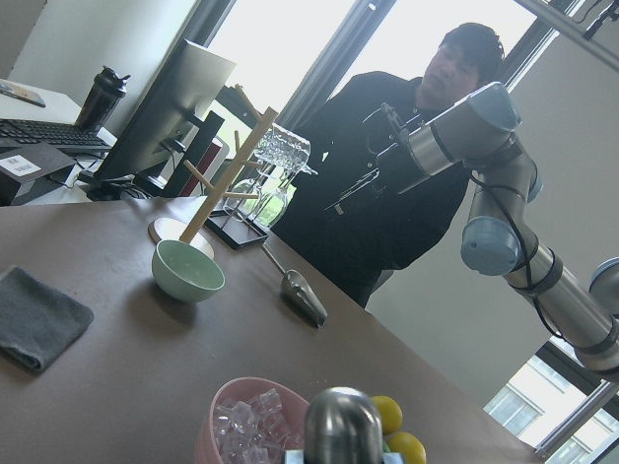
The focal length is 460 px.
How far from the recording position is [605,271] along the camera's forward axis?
0.890 meters

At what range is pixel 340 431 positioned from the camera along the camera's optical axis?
0.158m

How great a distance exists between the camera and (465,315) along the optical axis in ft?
7.629

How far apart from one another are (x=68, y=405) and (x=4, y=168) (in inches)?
22.05

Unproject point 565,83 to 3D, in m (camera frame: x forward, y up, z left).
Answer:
(2.126, 0.693, -1.191)

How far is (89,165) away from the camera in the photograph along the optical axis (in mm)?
1226

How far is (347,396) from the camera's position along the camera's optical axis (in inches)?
6.74

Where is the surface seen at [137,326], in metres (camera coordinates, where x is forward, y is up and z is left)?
(0.664, -0.137, 0.249)

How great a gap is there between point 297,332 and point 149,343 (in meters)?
0.378

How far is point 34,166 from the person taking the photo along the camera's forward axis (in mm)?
915

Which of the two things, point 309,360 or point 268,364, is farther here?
point 309,360

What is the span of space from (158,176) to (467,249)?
1064mm

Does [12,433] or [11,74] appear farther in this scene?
[11,74]

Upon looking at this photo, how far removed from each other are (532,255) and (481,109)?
0.727 feet

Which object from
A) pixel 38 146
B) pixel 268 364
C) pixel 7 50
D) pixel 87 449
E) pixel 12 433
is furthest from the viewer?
pixel 7 50

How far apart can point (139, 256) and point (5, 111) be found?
68.1 centimetres

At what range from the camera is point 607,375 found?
2.500 feet

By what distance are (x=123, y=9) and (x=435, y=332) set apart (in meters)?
2.263

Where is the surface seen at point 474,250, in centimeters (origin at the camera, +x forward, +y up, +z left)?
(62.9, -2.6, -22.7)

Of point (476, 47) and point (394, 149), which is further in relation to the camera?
point (476, 47)

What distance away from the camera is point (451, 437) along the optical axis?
40.08 inches

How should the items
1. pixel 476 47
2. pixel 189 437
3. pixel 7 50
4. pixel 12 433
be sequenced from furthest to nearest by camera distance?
pixel 7 50, pixel 476 47, pixel 189 437, pixel 12 433

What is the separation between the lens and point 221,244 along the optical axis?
109.6 centimetres
